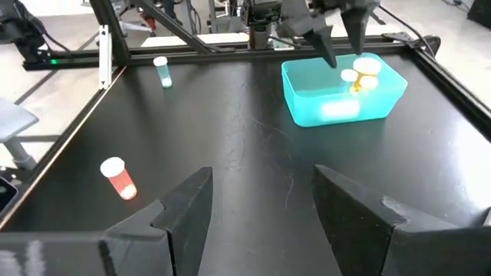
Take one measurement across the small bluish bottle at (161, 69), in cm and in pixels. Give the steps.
Physical size ≈ 6.7 cm
Edge pixels: (159, 56), (166, 87)
Size in the image = √((166 − 159)² + (87 − 56)²) = 32 px
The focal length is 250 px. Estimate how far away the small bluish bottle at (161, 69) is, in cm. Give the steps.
Distance from the camera = focal length × physical size / size in the image = 250 × 6.7 / 32 = 52.3 cm
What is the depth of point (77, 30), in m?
3.250
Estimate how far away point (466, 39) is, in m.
2.370
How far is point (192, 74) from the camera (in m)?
0.597
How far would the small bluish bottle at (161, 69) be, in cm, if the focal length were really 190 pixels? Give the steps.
Distance from the camera = focal length × physical size / size in the image = 190 × 6.7 / 32 = 39.8 cm
